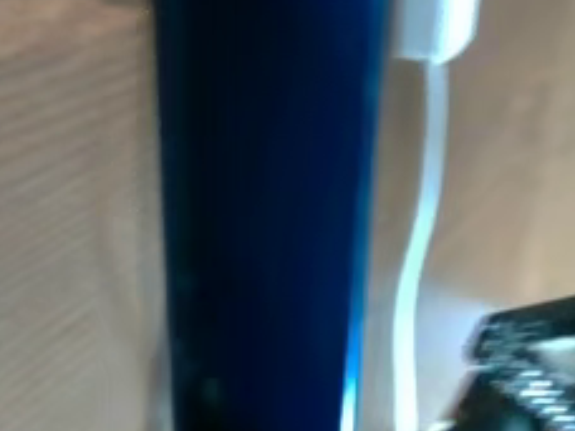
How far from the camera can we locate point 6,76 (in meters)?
0.216

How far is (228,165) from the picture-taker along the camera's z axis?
5.0 cm

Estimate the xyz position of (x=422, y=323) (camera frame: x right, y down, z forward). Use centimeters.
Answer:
(10.3, 8.4, 63.2)

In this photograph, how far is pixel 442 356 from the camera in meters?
0.718

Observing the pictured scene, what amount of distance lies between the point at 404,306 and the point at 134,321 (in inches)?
11.44

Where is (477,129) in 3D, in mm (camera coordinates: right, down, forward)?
(147, -66, 648)

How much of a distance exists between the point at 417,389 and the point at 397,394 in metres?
0.085

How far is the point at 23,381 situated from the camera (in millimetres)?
245

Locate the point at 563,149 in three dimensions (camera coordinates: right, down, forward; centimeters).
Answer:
(29.8, -7.0, 90.4)

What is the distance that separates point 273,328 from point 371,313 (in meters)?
0.475

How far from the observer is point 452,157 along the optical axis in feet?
1.973

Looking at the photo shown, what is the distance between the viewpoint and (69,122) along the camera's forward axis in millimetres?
240

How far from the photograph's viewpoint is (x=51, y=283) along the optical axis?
247 mm

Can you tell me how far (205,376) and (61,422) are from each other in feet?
0.753

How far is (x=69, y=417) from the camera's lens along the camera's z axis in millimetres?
268

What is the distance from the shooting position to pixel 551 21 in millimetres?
794
